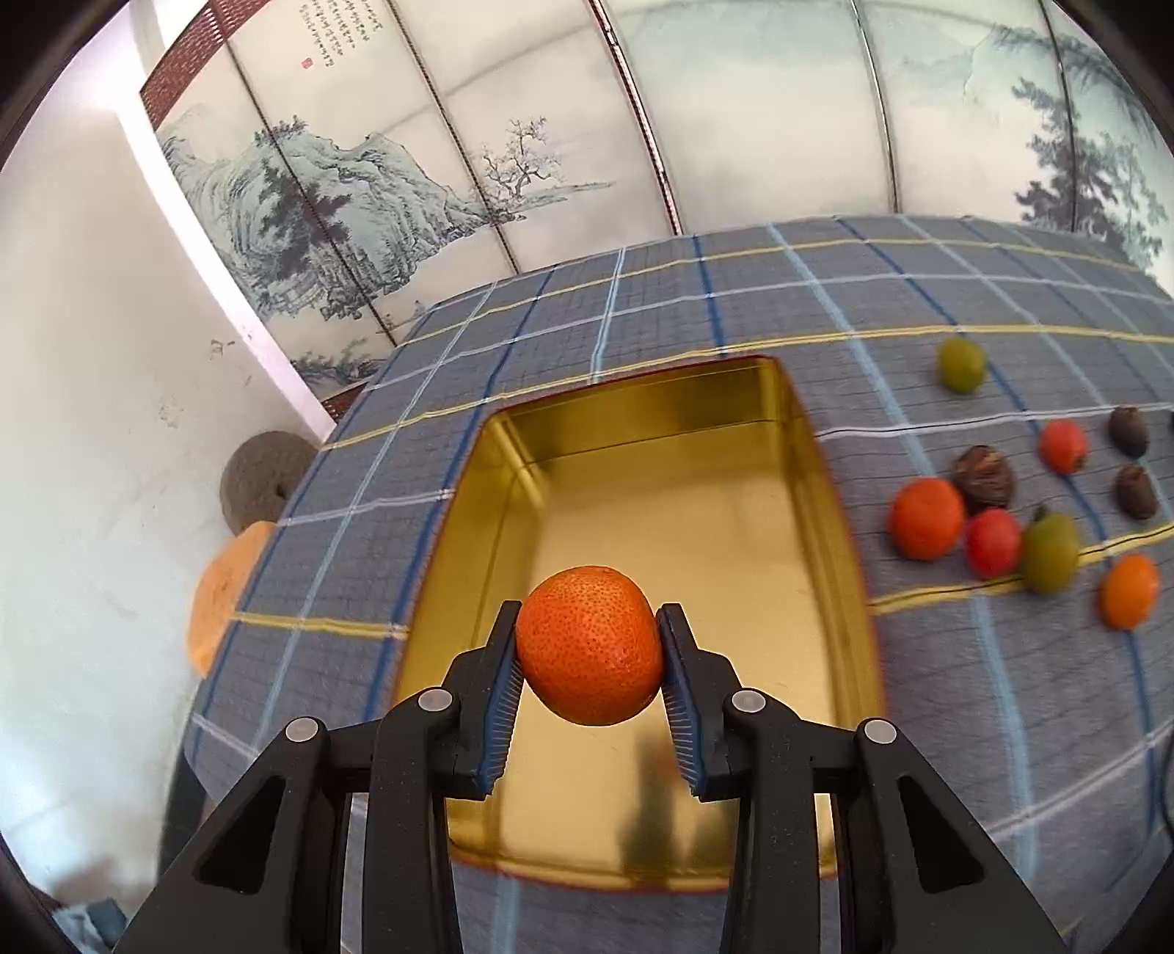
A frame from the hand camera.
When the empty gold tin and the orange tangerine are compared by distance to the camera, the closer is the orange tangerine.
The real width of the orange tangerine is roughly 32 millimetres.
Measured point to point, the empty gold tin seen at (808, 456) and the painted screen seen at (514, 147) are 1030 millimetres apart.
